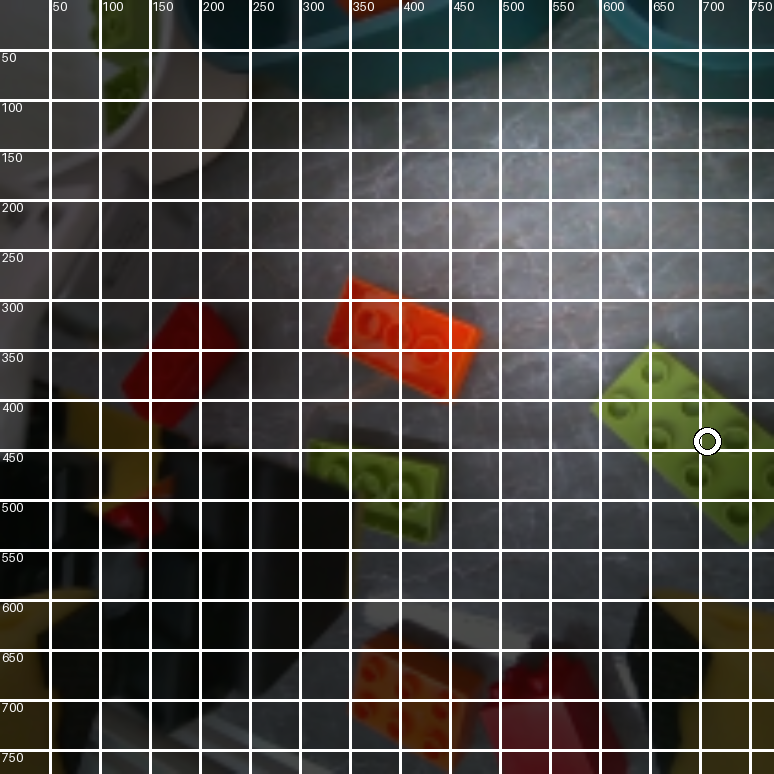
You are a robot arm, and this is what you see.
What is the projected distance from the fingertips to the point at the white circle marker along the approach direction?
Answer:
It's 0.104m.
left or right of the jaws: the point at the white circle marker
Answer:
Going by the photo, right.
